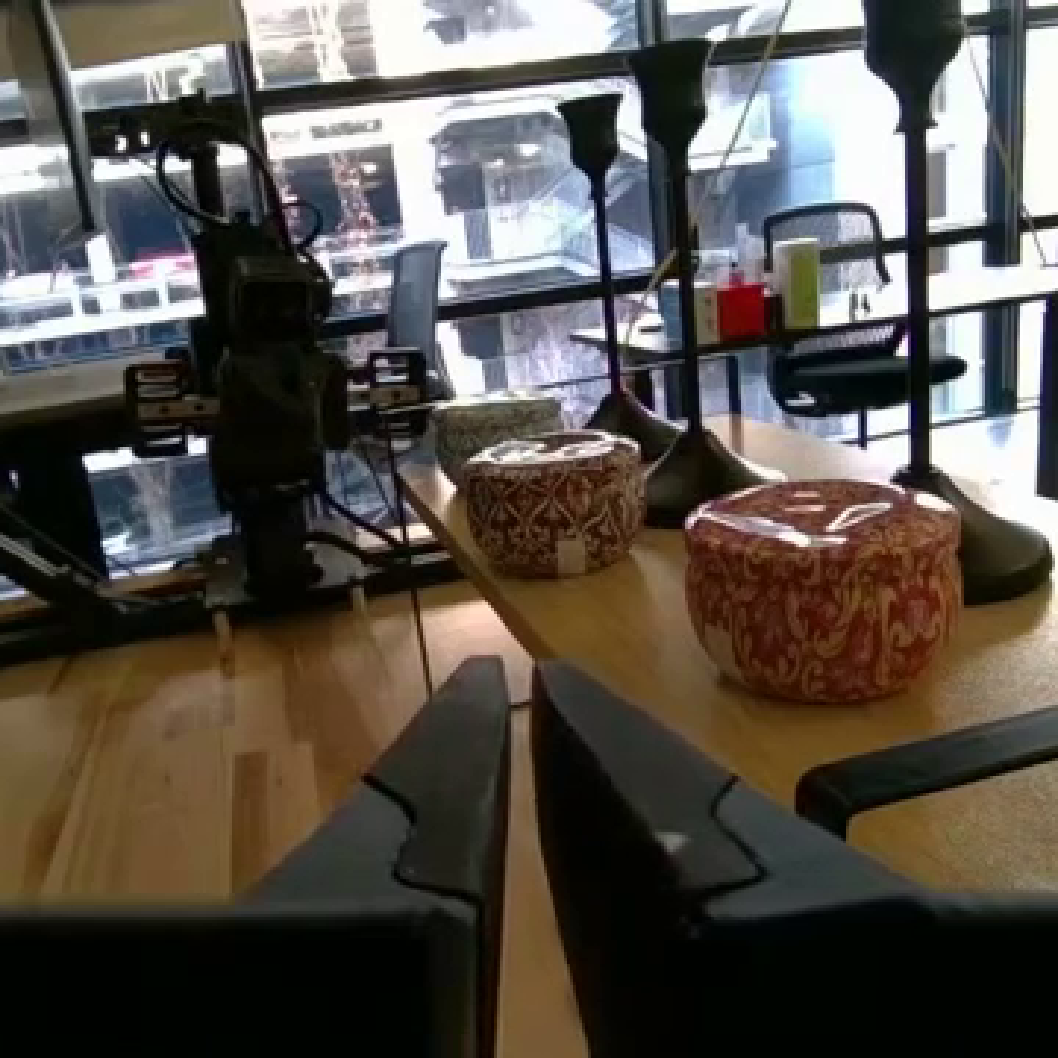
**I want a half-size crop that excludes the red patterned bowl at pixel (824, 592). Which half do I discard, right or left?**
Right

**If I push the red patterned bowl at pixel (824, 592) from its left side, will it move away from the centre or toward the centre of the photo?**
Away from the centre

